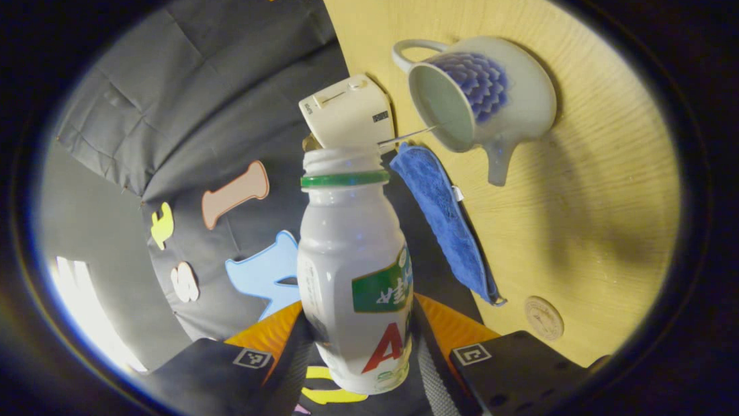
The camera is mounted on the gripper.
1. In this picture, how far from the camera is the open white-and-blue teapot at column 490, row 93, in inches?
2.9
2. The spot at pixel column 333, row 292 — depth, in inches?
3.4
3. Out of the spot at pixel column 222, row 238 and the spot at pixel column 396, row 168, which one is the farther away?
spot at pixel column 222, row 238
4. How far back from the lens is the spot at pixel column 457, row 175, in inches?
12.0
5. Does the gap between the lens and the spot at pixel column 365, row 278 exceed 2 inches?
Yes
